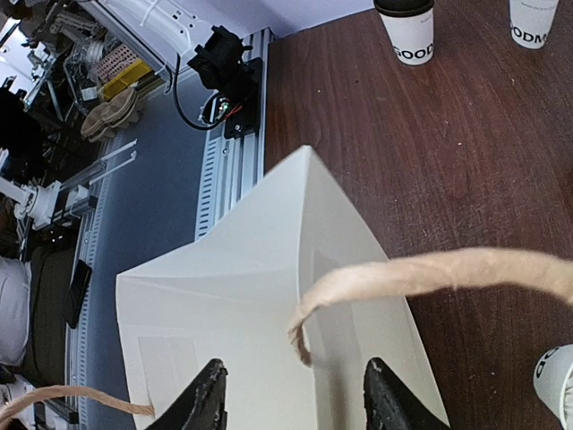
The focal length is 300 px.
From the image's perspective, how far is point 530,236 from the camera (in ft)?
0.898

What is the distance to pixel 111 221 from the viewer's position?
61.4 centimetres

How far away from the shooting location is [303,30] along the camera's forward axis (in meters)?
0.570

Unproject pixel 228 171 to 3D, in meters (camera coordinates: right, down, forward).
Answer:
(-0.103, -0.069, 0.496)

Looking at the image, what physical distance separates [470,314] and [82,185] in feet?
3.088

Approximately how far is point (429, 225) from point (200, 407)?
329 millimetres

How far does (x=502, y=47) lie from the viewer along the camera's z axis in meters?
0.360

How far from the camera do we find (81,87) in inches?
30.70

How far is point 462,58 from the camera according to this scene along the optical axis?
0.386 m

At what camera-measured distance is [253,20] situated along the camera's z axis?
1.990ft

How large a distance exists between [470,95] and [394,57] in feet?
0.483

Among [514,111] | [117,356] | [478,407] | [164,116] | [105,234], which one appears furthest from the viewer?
[164,116]

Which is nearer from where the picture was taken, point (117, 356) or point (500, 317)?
point (500, 317)

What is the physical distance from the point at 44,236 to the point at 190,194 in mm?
720

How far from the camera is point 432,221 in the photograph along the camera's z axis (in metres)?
0.333

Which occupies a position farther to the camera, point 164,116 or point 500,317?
point 164,116

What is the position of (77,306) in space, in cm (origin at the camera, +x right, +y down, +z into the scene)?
(-50.2, 22.1, 57.0)
